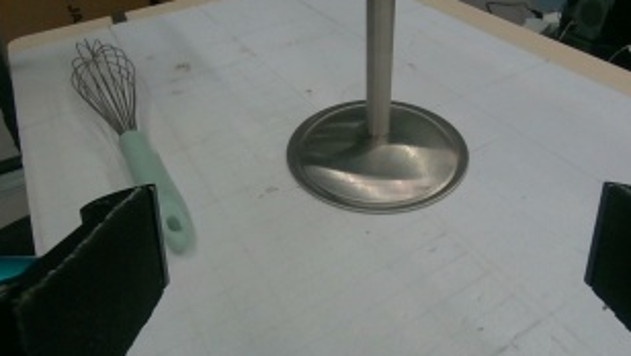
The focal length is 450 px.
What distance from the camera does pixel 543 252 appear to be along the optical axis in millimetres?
280

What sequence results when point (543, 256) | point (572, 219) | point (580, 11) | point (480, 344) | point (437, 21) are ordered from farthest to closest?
1. point (580, 11)
2. point (437, 21)
3. point (572, 219)
4. point (543, 256)
5. point (480, 344)

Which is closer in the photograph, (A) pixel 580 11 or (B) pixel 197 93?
(B) pixel 197 93

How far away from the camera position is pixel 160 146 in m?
0.390

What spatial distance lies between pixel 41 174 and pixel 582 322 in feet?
1.323

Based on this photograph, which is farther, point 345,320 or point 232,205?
point 232,205

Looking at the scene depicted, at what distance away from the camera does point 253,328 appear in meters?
0.253

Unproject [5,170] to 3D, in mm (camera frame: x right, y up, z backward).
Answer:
(-985, 22, -1431)

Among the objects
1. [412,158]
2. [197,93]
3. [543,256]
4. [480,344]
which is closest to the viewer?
[480,344]

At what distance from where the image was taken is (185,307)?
266 millimetres

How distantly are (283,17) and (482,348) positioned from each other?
48.6 centimetres

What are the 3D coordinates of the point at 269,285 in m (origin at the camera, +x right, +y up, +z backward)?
(-0.028, -0.066, -0.275)

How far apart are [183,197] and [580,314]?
27.3 centimetres

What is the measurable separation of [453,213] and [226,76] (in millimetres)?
288

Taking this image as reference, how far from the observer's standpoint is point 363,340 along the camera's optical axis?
24.3cm

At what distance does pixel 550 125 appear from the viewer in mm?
380

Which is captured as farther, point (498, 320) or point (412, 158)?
point (412, 158)

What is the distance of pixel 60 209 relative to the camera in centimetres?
33.6

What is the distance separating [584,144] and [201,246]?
1.028 feet

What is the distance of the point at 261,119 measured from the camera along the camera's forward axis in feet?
1.353

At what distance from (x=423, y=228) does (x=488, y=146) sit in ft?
0.366

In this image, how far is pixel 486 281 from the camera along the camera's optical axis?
0.266m

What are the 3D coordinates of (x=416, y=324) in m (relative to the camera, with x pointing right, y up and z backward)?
(0.057, -0.083, -0.249)
